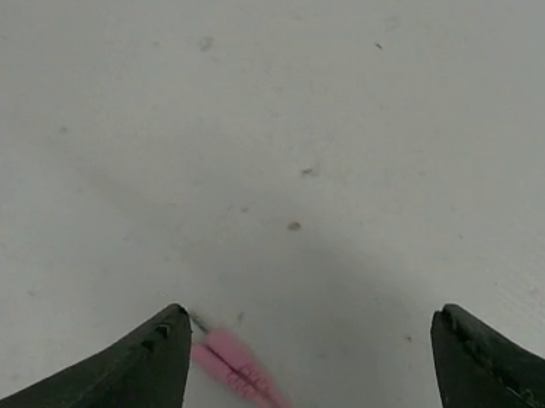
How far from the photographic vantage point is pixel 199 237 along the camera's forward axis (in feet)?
0.87

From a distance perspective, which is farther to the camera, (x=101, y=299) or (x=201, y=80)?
(x=201, y=80)

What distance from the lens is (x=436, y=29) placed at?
0.906 ft

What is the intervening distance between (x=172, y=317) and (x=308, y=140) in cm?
15.0

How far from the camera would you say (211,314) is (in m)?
0.25

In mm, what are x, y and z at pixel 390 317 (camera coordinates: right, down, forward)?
(50, 48, 239)

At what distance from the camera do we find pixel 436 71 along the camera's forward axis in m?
0.27

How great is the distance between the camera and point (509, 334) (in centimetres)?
22.8

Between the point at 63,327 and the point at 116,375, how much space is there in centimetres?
18.2

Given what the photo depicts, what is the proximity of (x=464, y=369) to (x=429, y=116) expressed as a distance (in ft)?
0.56

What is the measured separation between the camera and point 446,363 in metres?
0.13

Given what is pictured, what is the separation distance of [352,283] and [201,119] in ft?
0.36

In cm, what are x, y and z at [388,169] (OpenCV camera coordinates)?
(5.3, -1.6, 25.9)

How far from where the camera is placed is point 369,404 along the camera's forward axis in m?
0.23

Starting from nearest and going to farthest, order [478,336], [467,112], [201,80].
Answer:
[478,336] < [467,112] < [201,80]

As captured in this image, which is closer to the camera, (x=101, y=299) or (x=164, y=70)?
(x=101, y=299)

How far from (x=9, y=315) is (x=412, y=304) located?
7.22 inches

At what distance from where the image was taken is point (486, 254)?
239 millimetres

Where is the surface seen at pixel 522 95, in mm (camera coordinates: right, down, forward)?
(116, -51, 258)

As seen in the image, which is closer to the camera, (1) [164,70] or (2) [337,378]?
(2) [337,378]

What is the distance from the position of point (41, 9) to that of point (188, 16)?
0.08m

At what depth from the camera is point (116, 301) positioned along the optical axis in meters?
0.26

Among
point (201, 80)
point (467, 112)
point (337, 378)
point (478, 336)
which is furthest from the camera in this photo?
point (201, 80)
